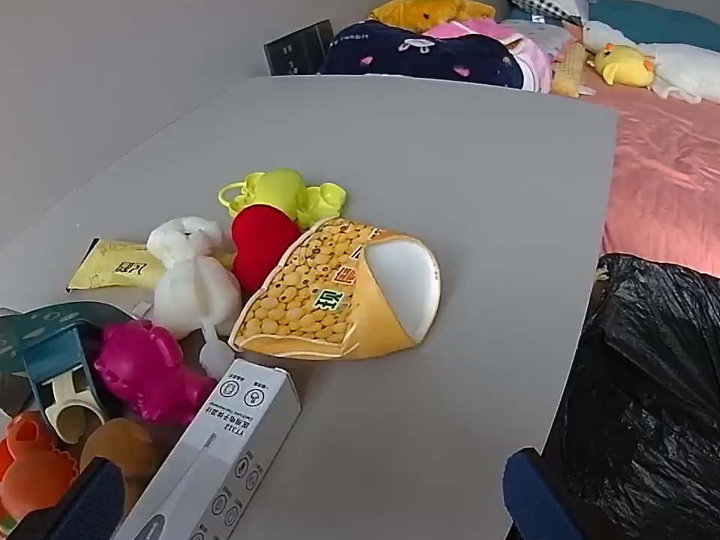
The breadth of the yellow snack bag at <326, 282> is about 8.6 centimeters.
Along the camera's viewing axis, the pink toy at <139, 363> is 19.3 centimeters out.
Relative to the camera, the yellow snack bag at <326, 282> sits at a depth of 22.9 centimeters.
